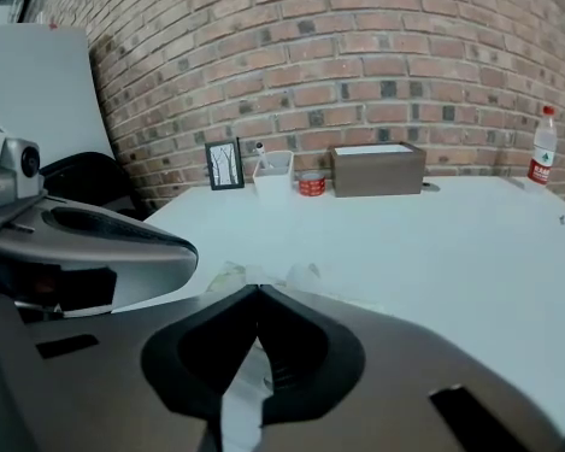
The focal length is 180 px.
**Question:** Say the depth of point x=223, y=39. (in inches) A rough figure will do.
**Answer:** 12 inches.

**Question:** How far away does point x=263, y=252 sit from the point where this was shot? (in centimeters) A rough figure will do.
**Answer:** 29 centimeters.

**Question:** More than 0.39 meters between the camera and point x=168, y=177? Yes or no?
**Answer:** Yes.

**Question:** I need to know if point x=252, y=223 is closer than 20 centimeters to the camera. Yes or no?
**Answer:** No.

